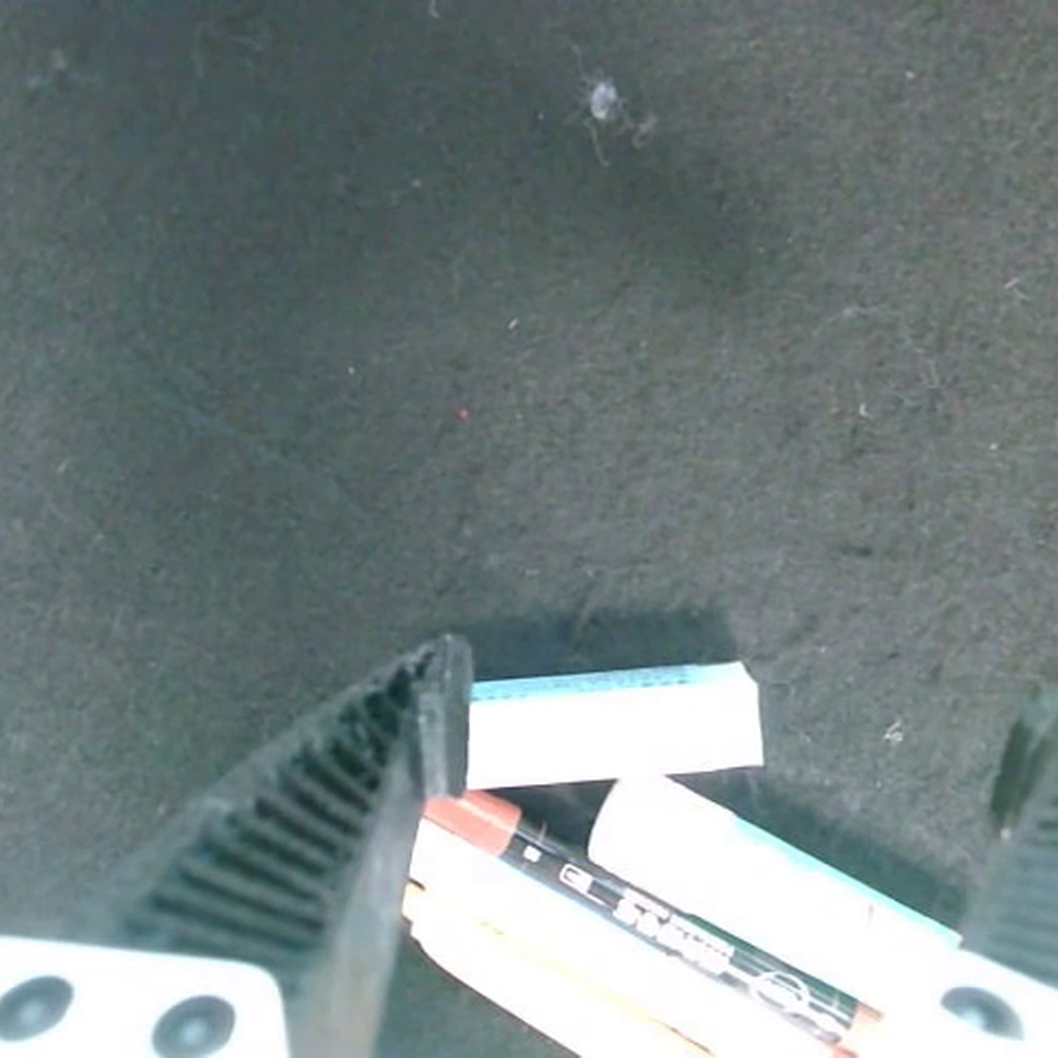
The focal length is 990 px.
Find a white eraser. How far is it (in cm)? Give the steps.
Location: (679, 717)
Endpoints: (608, 673), (616, 776)
Size in the image = sqrt((616 - 608)**2 + (776 - 673)**2) = 103 px
Real size ~ 1.9 cm
Distance from the camera = focal length * real size / size in the image = 990 * 1.9 / 103 = 18.3 cm
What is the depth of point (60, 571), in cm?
19.8
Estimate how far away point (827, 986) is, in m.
0.193
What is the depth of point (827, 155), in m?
0.187
